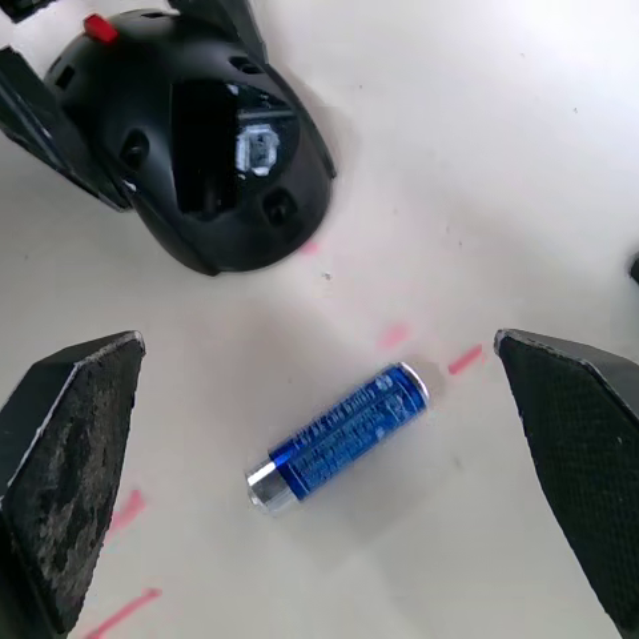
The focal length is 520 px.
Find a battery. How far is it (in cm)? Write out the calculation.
Position in the image: (302, 462)
Opposite edges: (252, 501), (419, 377)
Span in pixels = √((419 - 252)² + (501 - 377)²) = 208 px
True span ≈ 5.2 cm
Depth = focal length × true span / span in pixels = 520 × 5.2 / 208 = 13.0 cm
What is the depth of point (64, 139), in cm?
14.4
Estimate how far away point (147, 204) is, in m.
0.143
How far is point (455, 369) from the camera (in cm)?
14.1
